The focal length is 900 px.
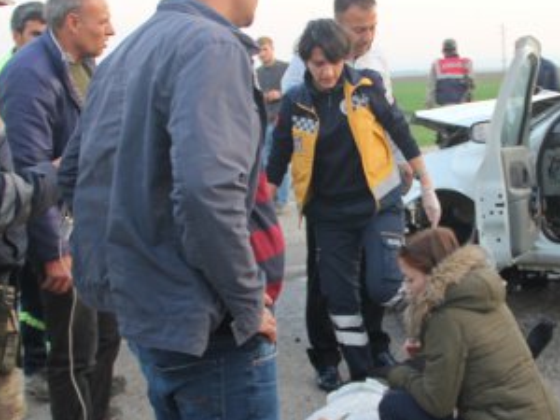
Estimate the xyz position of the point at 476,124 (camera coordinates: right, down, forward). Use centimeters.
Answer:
(134, -58, 604)

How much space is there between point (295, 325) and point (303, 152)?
81.2 inches

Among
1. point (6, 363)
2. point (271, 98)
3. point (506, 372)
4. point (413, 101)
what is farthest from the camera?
point (413, 101)

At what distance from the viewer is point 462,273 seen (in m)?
3.42

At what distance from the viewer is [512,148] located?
543 centimetres

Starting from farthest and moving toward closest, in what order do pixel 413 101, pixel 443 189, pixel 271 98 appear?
pixel 413 101
pixel 271 98
pixel 443 189

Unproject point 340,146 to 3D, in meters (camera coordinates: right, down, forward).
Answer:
(0.32, -0.33, 4.63)

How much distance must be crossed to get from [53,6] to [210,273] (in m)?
2.24

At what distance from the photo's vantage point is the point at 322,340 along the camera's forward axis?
5.19 meters

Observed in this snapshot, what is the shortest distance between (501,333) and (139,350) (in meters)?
1.66

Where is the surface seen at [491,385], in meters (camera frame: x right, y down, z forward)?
(0.82, 0.68, 3.39)

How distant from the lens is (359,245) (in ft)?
15.8

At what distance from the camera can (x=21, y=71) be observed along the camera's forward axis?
3.78 metres

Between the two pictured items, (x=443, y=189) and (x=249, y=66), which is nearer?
(x=249, y=66)

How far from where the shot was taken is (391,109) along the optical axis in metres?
4.74

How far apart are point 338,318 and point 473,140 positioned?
1.95m

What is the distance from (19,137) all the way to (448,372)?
1934 millimetres

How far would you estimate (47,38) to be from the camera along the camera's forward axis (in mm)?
3899

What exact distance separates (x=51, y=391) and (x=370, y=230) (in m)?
1.79

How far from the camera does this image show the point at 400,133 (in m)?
4.79

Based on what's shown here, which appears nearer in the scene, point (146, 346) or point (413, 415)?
point (146, 346)

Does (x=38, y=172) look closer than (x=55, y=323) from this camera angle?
Yes

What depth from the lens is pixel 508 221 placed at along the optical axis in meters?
5.34
